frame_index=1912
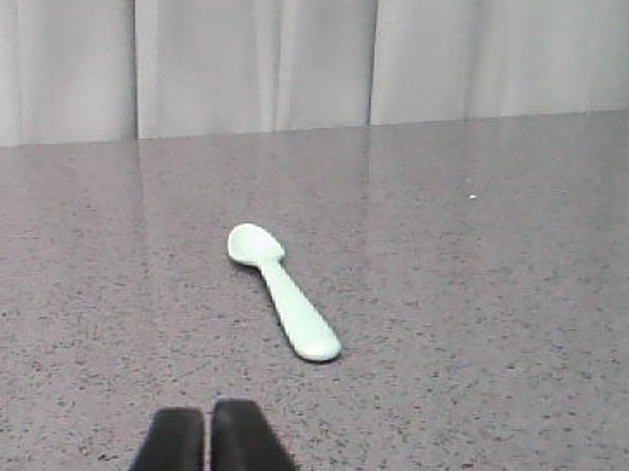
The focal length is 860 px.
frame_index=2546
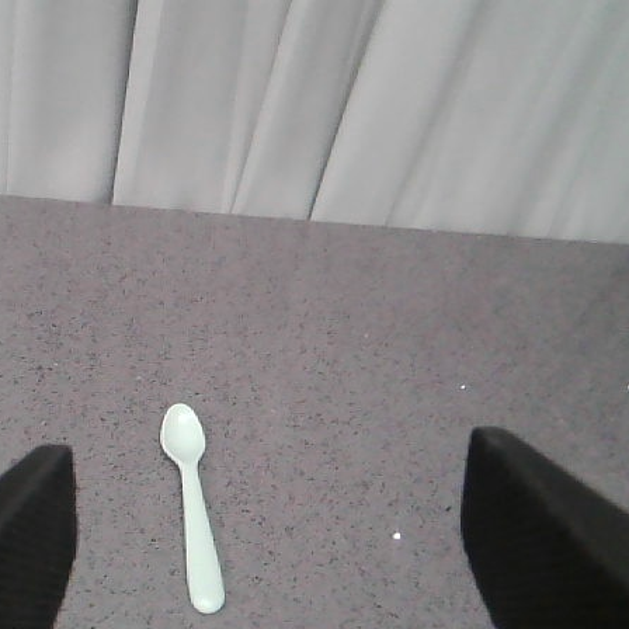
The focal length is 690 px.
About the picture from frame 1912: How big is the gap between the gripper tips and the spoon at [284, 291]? 13.0 inches
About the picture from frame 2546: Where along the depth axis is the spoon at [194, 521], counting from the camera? 18.4 inches
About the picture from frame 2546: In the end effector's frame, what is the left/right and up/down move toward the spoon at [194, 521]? left by 1.7 inches, down by 9.1 inches
